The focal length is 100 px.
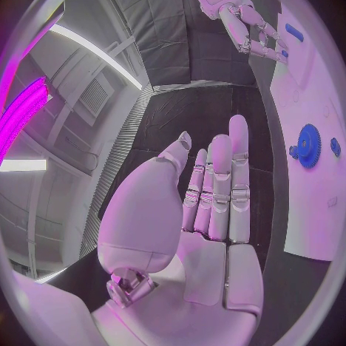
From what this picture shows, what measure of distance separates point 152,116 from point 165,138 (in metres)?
0.40

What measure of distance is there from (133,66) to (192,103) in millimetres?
2128

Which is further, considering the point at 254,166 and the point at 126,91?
the point at 126,91

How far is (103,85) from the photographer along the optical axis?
131.2cm

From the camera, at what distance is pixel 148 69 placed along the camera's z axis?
3.379 feet

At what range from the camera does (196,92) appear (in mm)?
1020

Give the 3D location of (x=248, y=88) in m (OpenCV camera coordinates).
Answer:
(0.841, -0.755, 0.787)

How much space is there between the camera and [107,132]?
1353 millimetres

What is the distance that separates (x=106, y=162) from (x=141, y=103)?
863mm

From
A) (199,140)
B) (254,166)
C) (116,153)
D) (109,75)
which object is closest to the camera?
(254,166)

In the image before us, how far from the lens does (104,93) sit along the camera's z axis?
1370mm

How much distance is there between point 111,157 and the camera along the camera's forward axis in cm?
114.9

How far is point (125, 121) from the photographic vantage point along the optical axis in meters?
1.34

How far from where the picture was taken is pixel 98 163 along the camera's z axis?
46.72 inches

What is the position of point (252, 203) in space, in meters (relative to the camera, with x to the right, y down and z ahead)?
(0.530, 0.160, 0.534)

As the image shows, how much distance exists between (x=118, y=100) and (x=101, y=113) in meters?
0.37

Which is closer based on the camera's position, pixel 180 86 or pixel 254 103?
pixel 254 103
